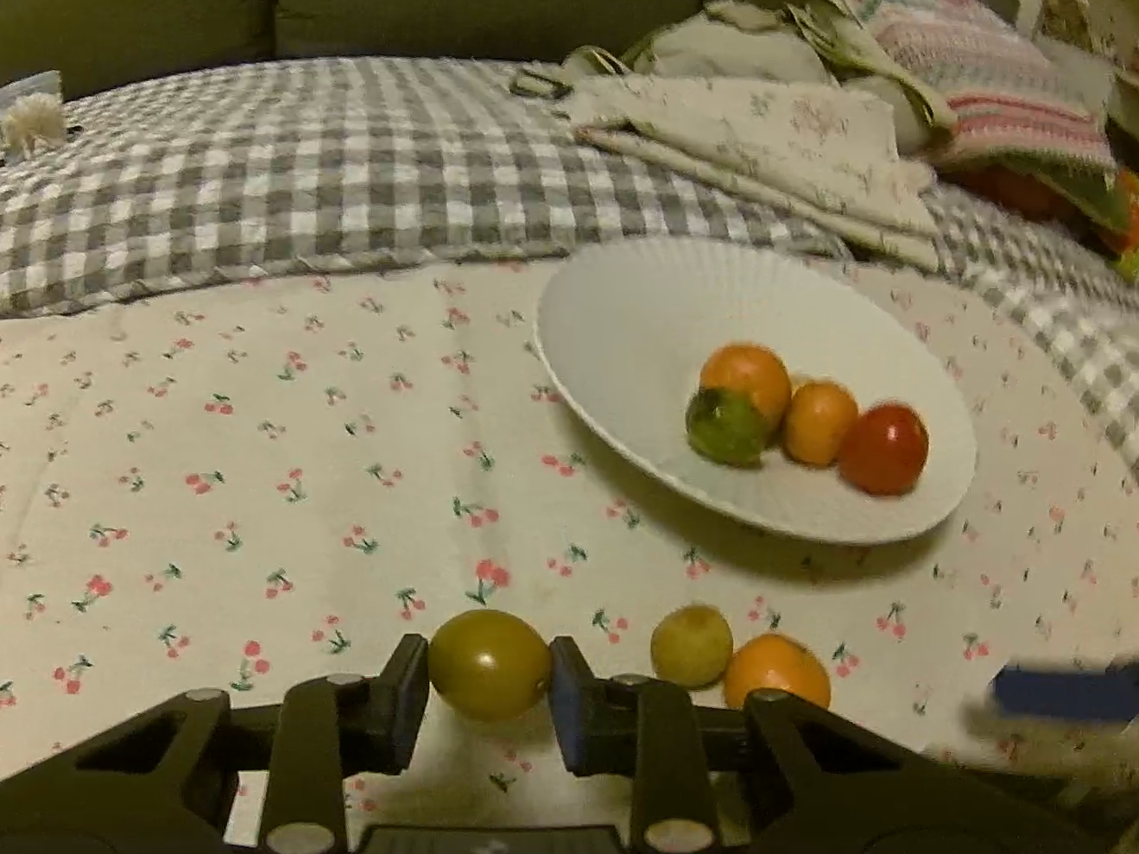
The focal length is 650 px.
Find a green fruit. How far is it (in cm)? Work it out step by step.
Pixel: (724, 427)
Endpoints: (719, 462), (733, 391)
Size in the image = sqrt((733 - 719)^2 + (462 - 391)^2) = 72 px
Physical size ≈ 2.8 cm
Depth = focal length * physical size / size in the image = 650 * 2.8 / 72 = 25.3 cm
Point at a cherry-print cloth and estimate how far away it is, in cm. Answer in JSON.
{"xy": [77, 521], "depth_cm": 23.5}
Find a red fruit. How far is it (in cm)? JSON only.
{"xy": [883, 454], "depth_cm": 21.4}
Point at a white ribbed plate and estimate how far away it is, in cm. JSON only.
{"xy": [629, 322], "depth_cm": 30.1}
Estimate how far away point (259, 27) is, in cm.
65.4
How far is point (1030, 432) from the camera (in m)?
0.28
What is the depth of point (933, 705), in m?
0.19
